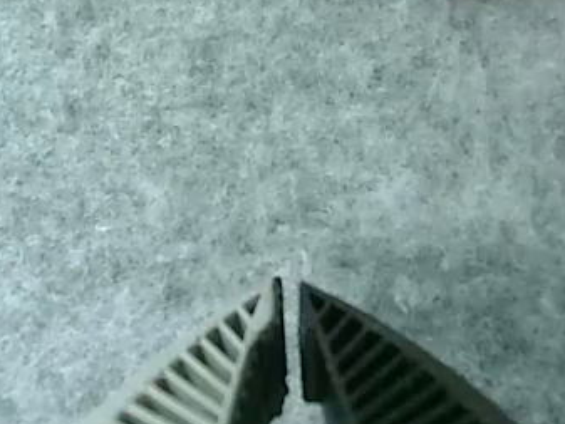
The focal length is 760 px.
**Question:** What's the range from the camera to the point at [311, 103]?
a: 1.0cm
b: 4.6cm
c: 9.7cm
d: 2.2cm
**Answer:** c

**Question:** I want to know how far the point at [280, 89] is from the camera.
a: 9.8cm
b: 4.7cm
**Answer:** a

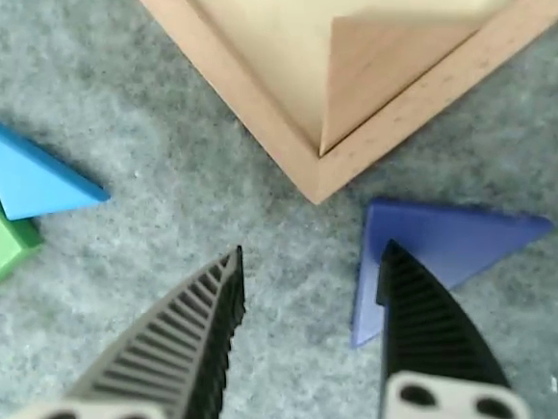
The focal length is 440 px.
**Question:** What's the range from the camera to the point at [267, 196]?
a: 8.7cm
b: 25.3cm
c: 12.4cm
d: 17.7cm
**Answer:** c

**Question:** I want to know how far the point at [247, 358] is from the camera.
a: 29.9cm
b: 62.9cm
c: 6.7cm
d: 14.2cm
**Answer:** d

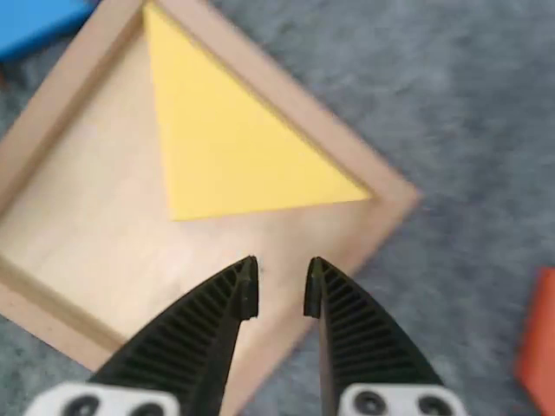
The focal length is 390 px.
**Question:** What's the range from the camera to the point at [265, 264]?
a: 14.8cm
b: 7.2cm
**Answer:** a

**Question:** I want to know how far the point at [342, 232] is from the camera.
a: 7.8cm
b: 14.6cm
**Answer:** b

